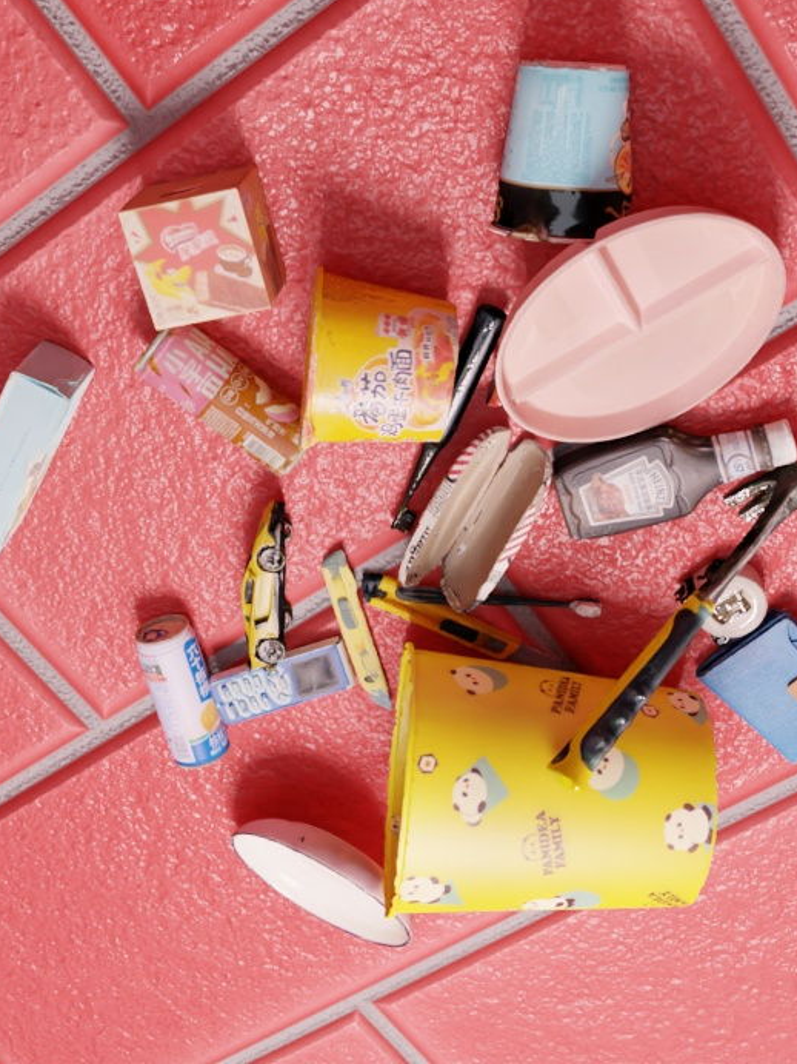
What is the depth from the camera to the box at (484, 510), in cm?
116.2
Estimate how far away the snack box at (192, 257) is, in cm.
106.8
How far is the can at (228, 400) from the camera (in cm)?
113.2
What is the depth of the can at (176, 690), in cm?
126.5
